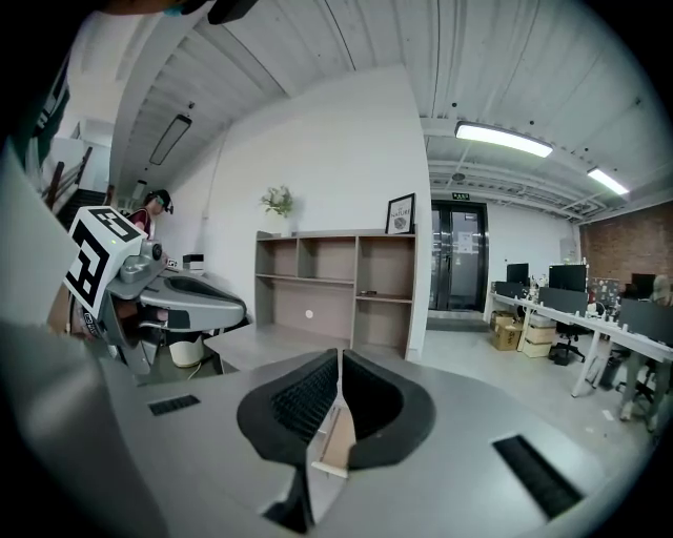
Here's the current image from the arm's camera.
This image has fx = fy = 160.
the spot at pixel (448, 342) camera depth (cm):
208.3
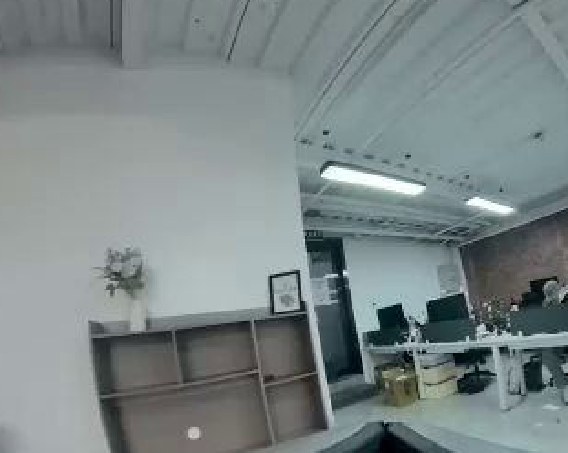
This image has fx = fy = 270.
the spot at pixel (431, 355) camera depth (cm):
265.5
